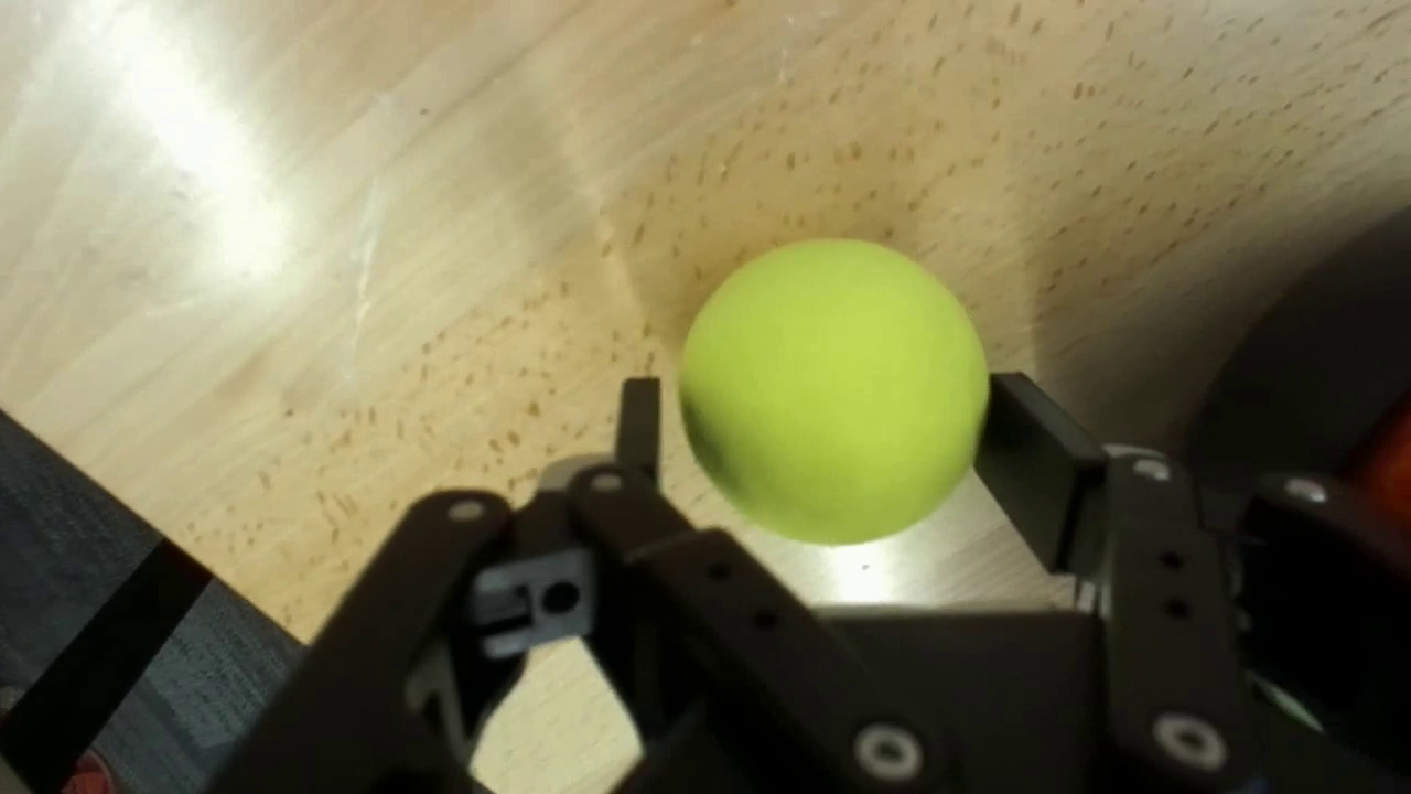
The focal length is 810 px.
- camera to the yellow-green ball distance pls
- around 13.5 cm
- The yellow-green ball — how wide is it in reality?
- around 5.7 cm
